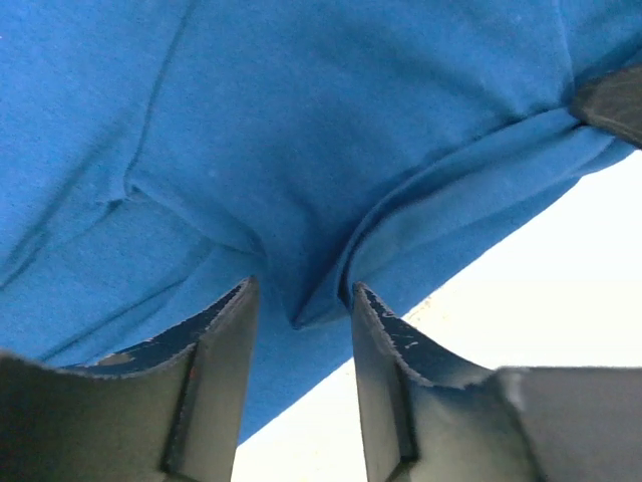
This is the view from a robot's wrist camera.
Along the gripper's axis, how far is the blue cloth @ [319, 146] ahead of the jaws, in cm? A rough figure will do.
Roughly 5cm.
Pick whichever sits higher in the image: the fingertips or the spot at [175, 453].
The fingertips.
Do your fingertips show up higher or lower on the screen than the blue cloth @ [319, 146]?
Lower.
